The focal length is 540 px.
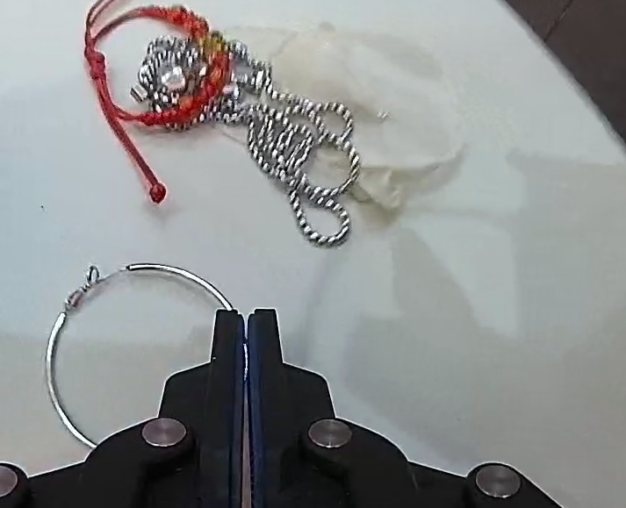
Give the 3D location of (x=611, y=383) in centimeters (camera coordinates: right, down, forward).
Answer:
(9.7, 4.4, 15.3)

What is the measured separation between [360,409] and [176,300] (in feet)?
0.180

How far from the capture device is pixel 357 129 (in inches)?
6.52

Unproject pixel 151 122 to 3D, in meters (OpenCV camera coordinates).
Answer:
(-0.047, -0.039, 0.151)

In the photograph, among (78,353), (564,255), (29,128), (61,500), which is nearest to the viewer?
(61,500)

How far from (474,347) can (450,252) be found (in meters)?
0.030

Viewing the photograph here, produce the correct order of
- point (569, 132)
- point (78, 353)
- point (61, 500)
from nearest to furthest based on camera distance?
point (61, 500) → point (78, 353) → point (569, 132)

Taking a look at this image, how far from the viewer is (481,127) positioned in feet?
0.608

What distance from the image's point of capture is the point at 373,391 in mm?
138

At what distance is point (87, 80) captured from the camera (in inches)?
6.22

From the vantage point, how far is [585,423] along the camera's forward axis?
146 millimetres

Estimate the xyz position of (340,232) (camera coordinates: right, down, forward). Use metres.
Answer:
(0.008, -0.006, 0.155)

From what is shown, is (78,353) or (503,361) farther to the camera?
(503,361)

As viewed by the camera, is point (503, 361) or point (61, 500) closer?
point (61, 500)

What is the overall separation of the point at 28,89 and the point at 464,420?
16.6cm

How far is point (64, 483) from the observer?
0.070m

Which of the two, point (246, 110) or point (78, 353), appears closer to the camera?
point (78, 353)

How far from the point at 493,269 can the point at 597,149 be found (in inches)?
3.18

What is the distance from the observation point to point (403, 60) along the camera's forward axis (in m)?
0.183

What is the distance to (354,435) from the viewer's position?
83 millimetres

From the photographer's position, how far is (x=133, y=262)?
0.450 ft

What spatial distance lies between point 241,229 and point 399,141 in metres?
0.058

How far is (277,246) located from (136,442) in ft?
0.264
